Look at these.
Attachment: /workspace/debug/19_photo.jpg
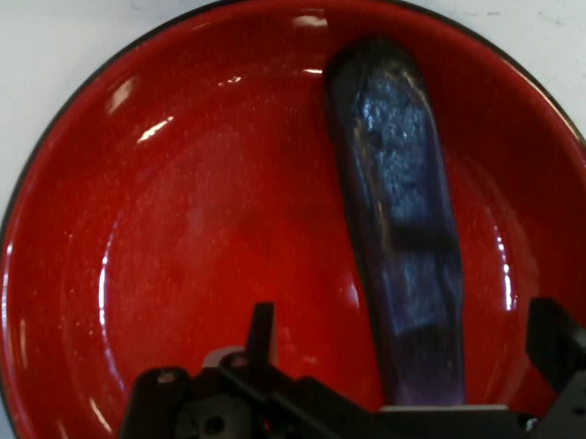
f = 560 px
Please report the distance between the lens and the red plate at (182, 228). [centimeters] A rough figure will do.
~25 centimetres.
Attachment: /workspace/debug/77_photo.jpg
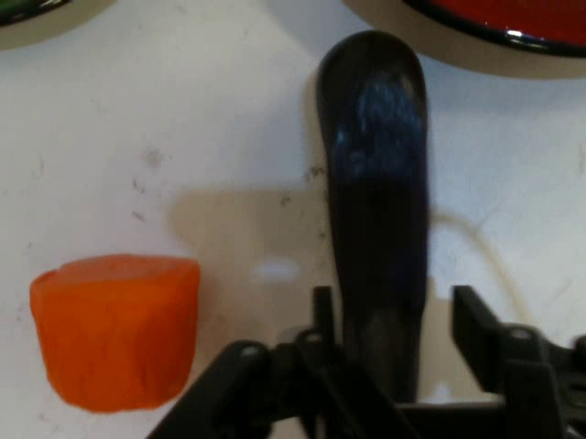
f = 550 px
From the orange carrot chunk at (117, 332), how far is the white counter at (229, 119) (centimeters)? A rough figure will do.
~10 centimetres.
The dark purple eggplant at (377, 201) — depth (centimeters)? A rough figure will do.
~20 centimetres.
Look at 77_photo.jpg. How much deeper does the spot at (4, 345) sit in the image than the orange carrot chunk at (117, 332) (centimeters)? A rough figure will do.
~5 centimetres.
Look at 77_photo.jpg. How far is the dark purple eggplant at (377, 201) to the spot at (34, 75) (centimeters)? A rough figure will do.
~16 centimetres.
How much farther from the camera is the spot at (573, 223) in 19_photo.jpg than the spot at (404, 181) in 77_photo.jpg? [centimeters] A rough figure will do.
3 centimetres.
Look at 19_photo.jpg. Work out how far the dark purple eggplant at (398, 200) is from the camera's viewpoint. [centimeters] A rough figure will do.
~23 centimetres.
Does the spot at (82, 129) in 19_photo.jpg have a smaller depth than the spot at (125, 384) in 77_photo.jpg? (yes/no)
No.
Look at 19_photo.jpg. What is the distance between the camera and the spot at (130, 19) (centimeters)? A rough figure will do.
~26 centimetres.
